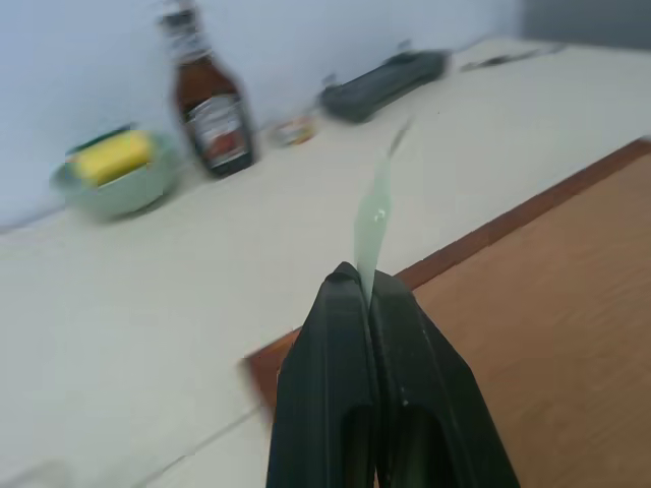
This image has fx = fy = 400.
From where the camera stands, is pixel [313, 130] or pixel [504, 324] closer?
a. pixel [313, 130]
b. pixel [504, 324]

b.

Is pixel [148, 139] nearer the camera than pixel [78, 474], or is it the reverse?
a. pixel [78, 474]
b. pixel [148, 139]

a.

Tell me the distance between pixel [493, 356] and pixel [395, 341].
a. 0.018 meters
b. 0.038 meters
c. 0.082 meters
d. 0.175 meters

d.

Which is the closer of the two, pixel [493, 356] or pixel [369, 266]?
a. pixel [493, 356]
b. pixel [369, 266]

b.

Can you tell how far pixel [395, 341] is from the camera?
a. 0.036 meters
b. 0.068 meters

b.

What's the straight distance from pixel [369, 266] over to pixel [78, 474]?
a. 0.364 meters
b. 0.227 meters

b.

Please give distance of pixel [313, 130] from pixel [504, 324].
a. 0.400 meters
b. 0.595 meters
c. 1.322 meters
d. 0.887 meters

a.

